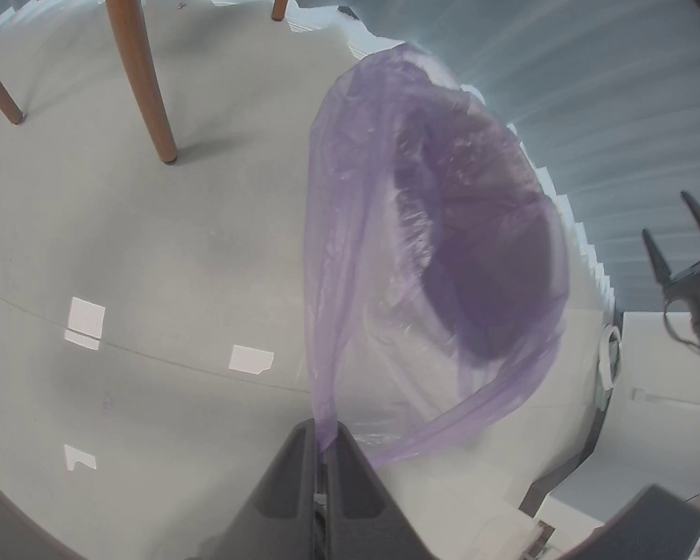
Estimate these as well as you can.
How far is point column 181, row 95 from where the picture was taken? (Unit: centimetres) Roughly 28.0 cm from the viewpoint.
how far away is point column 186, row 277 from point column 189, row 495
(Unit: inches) About 14.2 in apart.
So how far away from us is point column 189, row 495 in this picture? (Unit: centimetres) It's roughly 24.5 cm from the lens.
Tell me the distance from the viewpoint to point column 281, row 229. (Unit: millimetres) 342 mm from the camera.
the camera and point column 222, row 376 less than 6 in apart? no
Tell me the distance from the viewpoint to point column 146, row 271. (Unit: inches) Approximately 10.0 in.
